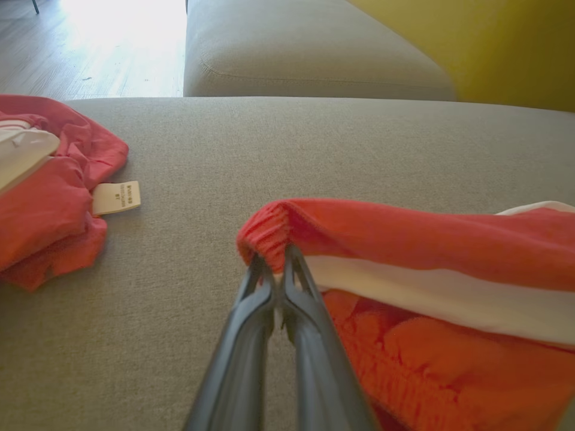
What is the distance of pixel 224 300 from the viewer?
0.545ft

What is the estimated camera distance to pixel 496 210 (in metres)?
0.25

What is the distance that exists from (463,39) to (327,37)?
311 millimetres

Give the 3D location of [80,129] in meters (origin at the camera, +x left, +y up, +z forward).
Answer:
(0.169, 0.071, 0.232)

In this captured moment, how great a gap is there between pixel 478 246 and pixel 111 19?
231.1 centimetres

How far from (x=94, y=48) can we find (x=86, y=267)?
5.563 ft

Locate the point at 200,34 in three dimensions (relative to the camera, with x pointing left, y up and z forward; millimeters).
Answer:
(187, 393, 636)

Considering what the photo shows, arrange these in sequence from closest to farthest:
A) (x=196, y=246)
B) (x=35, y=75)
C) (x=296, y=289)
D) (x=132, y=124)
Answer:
(x=296, y=289), (x=196, y=246), (x=132, y=124), (x=35, y=75)

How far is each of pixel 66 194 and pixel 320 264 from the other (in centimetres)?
15.0

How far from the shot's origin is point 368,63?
59.3cm

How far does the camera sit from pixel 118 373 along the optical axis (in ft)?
0.44

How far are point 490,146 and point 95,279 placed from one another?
0.39 metres

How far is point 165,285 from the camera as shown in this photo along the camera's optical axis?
0.551ft

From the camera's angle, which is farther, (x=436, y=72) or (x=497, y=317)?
(x=436, y=72)

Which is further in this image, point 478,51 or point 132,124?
point 478,51

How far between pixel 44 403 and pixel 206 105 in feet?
0.98

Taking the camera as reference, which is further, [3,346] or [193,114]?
[193,114]

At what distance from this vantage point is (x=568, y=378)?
0.489ft

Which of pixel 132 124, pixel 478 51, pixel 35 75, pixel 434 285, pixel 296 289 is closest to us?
pixel 296 289

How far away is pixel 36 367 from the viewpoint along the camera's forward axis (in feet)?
0.43

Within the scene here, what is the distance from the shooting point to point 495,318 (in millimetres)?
136

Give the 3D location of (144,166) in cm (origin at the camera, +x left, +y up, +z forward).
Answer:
(11.8, 4.0, 23.8)

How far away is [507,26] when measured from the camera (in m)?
0.58
